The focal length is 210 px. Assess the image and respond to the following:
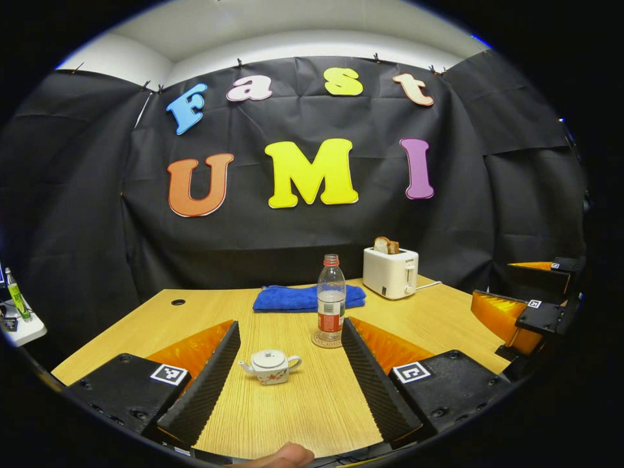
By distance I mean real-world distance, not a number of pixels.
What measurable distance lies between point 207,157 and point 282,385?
2.926ft

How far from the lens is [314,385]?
25.0cm

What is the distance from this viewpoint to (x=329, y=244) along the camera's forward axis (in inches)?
29.74

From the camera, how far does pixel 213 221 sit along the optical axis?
2.344 ft

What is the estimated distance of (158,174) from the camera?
0.684 metres

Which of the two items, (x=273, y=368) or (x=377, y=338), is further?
(x=273, y=368)

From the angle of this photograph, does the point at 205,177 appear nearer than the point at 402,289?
No

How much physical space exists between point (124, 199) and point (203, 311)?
69.2 centimetres

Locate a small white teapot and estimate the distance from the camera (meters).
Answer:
(270, 366), 0.240 meters

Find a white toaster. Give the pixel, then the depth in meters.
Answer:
[390, 272], 0.576 meters

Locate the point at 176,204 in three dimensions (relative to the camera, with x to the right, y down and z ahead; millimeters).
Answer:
(-545, -139, 695)

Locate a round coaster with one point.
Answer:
(327, 339)

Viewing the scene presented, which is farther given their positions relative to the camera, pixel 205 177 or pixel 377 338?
pixel 205 177

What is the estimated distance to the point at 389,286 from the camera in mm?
583

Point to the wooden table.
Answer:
(295,416)

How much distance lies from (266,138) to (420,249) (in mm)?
805

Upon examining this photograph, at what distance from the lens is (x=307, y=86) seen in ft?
2.348

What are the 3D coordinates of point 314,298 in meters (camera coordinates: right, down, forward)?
(0.009, 0.218, 0.591)

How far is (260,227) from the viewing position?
2.406 ft

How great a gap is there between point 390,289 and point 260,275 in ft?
1.535

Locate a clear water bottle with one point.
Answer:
(331, 296)

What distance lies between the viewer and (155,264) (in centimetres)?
70.2
